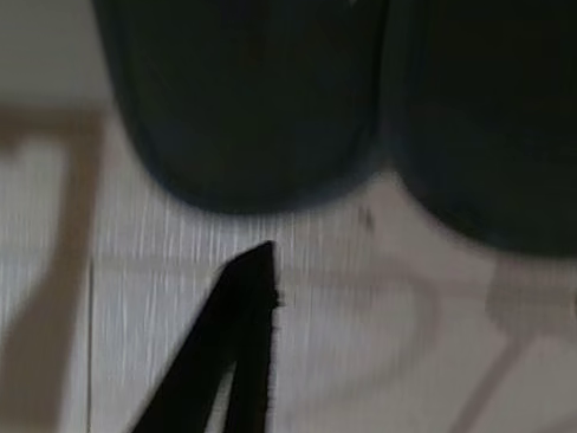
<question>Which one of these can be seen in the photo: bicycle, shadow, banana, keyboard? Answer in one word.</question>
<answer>Shadow</answer>
<question>Not the pixel distance, the real one: how far is the spot at pixel (297, 21) from the spot at (417, 46)?</question>
<answer>30 mm</answer>
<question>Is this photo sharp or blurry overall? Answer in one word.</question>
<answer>Blurry</answer>
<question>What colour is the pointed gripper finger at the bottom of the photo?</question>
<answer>The pointed gripper finger is black.</answer>
<question>How far off is the spot at pixel (265, 59) from whoever took this picture?</question>
<answer>184 mm</answer>
